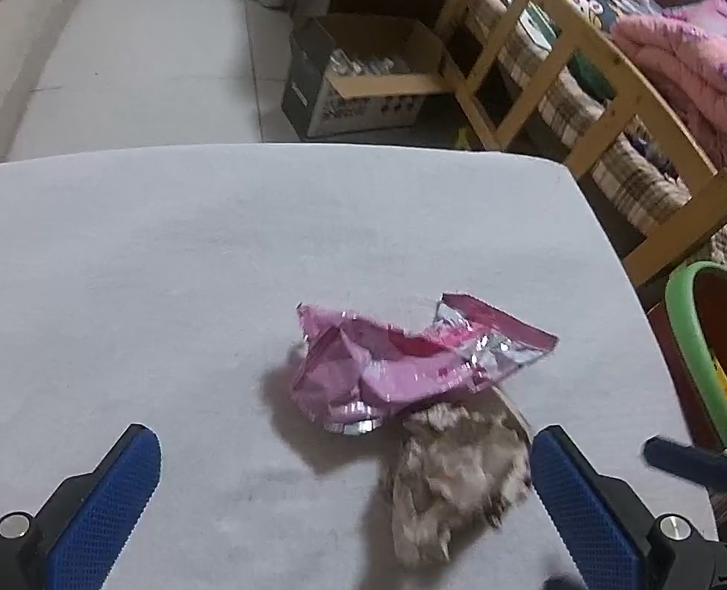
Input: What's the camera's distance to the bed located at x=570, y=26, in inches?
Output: 23.7
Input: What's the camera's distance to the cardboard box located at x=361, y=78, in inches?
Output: 34.1
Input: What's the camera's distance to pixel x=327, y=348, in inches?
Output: 8.2
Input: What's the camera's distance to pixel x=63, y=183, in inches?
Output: 9.7
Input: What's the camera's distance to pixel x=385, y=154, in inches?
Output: 13.6
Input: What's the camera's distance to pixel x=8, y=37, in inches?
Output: 26.2
